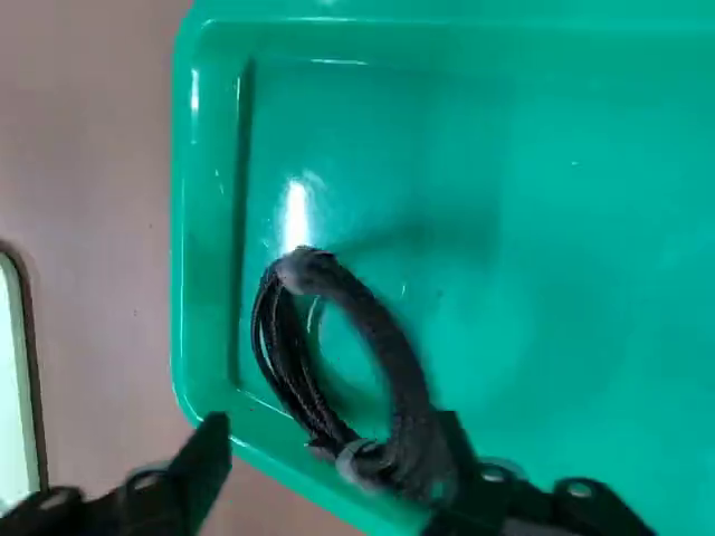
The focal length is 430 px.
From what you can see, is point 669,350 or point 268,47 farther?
point 268,47

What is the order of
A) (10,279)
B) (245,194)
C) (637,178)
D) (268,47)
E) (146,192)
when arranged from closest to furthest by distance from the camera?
1. (637,178)
2. (268,47)
3. (245,194)
4. (146,192)
5. (10,279)

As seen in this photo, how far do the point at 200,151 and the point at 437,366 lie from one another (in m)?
0.177

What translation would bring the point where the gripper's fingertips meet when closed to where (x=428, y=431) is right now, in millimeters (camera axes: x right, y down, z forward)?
(36, 9, 14)

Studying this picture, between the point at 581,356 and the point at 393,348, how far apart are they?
0.279ft

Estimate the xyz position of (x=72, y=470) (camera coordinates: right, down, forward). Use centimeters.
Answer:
(-31.2, 21.9, 46.7)

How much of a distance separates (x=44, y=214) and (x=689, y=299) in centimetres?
47.2

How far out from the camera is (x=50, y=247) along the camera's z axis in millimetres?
393

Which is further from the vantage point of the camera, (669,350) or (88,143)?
(88,143)

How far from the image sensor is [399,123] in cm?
20.8

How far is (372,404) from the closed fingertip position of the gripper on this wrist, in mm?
97

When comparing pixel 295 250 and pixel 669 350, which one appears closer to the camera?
pixel 669 350

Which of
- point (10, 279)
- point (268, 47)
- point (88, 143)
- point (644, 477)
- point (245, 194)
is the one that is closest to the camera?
point (644, 477)

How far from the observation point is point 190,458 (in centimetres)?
11.4

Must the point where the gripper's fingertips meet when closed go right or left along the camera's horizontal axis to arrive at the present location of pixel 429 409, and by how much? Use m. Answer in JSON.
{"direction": "right", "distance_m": 0.036}

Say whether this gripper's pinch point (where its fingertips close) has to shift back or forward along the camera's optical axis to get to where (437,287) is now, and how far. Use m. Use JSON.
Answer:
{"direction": "forward", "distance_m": 0.060}

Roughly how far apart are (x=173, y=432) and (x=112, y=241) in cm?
16.4

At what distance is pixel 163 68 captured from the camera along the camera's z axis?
278 mm

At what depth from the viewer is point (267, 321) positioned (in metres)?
0.251

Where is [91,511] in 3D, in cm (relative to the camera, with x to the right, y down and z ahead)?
(-6.2, 5.6, 9.9)

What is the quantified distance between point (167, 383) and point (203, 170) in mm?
190

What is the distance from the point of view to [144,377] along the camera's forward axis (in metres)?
0.361

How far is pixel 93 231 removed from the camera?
1.164ft

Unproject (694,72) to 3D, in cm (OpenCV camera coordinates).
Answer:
(11.2, -6.6, 14.3)

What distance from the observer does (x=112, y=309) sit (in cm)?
36.4

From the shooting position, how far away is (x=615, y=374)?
18.4 centimetres

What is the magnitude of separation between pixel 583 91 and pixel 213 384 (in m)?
0.274
